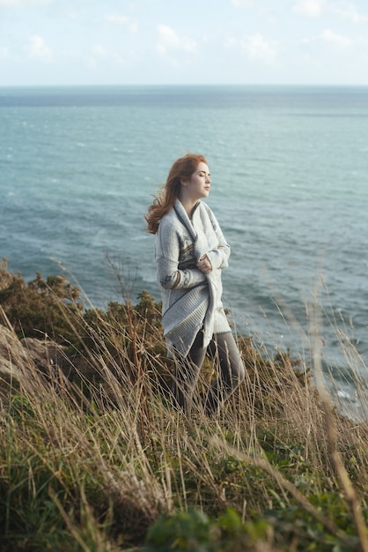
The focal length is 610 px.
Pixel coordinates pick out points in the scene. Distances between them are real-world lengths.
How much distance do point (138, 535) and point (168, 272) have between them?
2.35 metres

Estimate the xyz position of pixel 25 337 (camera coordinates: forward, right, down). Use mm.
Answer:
(6227, -1624, 629)

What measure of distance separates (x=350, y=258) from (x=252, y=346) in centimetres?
1625

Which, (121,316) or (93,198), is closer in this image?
(121,316)

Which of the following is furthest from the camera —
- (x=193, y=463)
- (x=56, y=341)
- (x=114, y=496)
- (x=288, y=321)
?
(x=288, y=321)

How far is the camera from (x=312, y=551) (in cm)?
207

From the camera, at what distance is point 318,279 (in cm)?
255

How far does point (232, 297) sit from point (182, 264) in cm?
1234

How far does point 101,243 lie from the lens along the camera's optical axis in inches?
915

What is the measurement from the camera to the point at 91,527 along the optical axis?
84.0 inches

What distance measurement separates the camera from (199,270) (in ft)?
15.3

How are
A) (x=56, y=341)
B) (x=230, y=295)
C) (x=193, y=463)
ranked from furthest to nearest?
(x=230, y=295)
(x=56, y=341)
(x=193, y=463)

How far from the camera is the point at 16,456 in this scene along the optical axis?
2.94 meters

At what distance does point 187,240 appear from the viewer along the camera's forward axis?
15.2 ft

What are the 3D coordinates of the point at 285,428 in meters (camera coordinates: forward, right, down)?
(4.12, 0.69, 1.04)

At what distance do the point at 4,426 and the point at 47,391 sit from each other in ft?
1.56

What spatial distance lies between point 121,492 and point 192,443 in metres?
0.93

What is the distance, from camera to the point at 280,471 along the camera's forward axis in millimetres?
3240

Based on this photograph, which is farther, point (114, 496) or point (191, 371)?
point (191, 371)

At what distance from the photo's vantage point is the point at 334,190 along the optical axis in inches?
1385

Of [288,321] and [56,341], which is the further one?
[288,321]

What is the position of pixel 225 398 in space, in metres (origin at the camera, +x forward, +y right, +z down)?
(4.46, 0.31, 0.90)

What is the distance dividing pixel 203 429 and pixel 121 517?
1.27 metres
